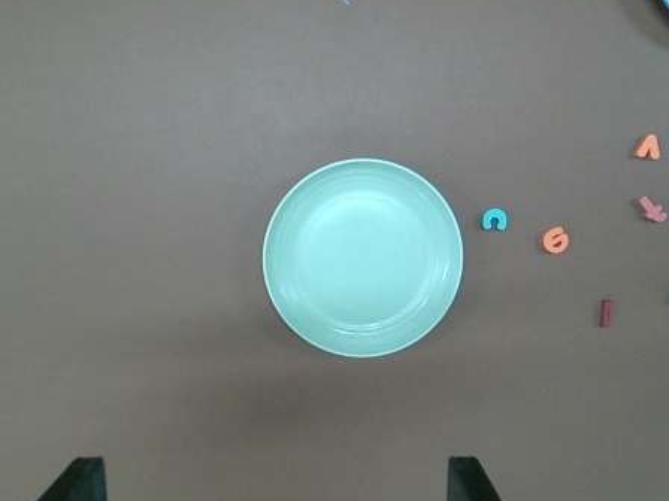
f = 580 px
1. Which way should you move, and how far in each direction, so you point directly at the round pale mint-green plate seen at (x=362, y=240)?
right: 5.7 centimeters / up: 3.5 centimeters
